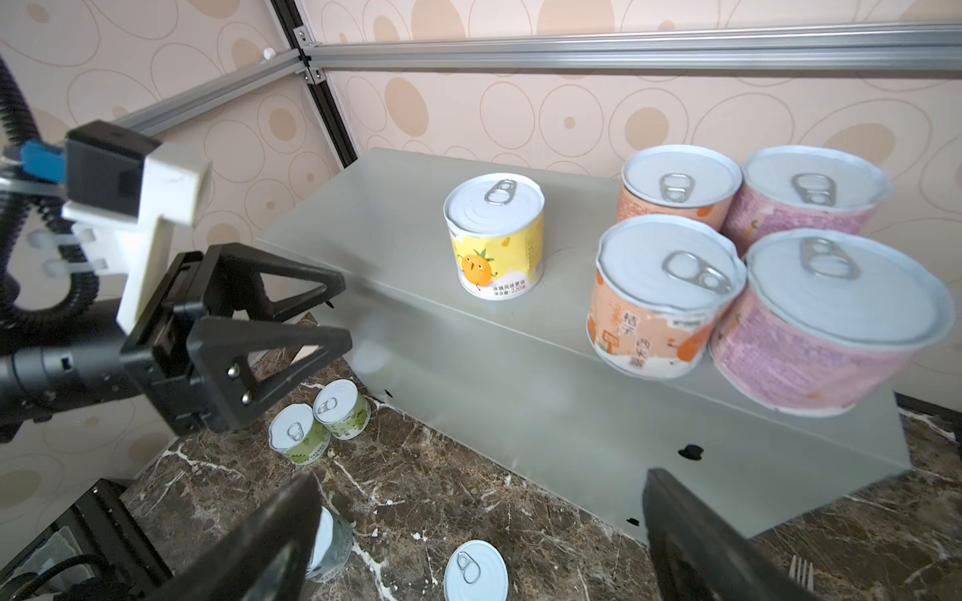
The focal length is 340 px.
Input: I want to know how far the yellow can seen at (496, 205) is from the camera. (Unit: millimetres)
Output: I'd say 248 millimetres.
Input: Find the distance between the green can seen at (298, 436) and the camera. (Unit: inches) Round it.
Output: 21 inches, roughly.
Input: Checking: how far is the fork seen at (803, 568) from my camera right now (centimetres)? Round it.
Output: The camera is 40 centimetres from the fork seen at (803, 568).
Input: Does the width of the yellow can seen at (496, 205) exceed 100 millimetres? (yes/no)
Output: No.
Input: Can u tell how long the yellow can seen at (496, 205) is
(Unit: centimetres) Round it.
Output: My estimate is 10 centimetres.
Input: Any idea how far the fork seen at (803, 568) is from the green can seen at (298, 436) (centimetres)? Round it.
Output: Roughly 69 centimetres in a straight line.
